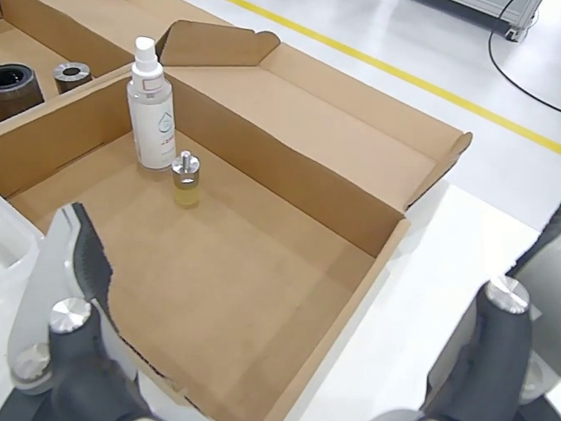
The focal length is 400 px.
please estimate depth for the dark steel cylinder at (9,89)
(in cm) Format: JSON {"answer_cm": 37.0}
How much distance separates the camera from the spray bottle (cm)? Format: JSON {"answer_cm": 35.4}
For a two-finger grasp, how wide is the spray bottle (cm)? Format: JSON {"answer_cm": 3.8}
